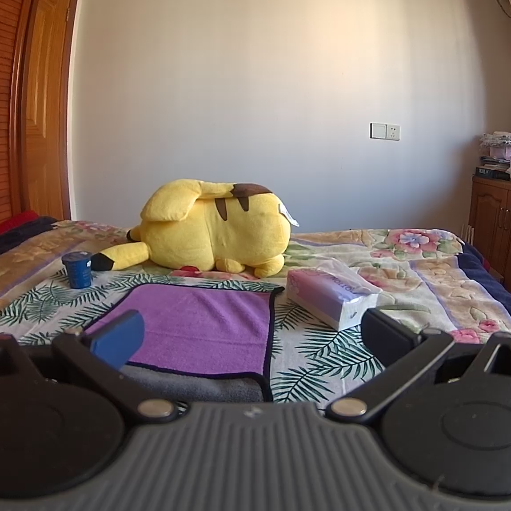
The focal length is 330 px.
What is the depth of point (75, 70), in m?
1.692
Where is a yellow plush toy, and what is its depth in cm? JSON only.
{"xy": [194, 222], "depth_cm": 77.1}
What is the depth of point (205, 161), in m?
1.759
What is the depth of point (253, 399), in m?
0.314
